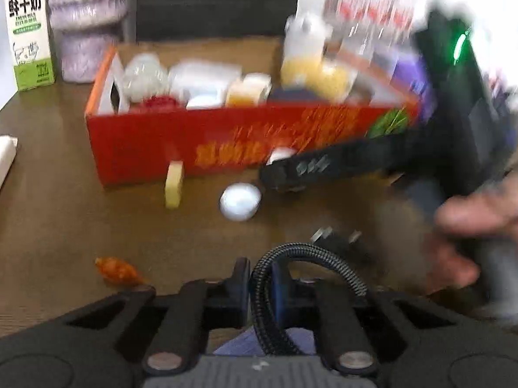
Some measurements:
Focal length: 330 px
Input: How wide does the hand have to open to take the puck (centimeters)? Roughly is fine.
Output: Close to 3 centimeters.
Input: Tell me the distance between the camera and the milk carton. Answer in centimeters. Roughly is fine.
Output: It's roughly 37 centimeters from the lens.
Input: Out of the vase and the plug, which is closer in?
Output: The plug, it seems.
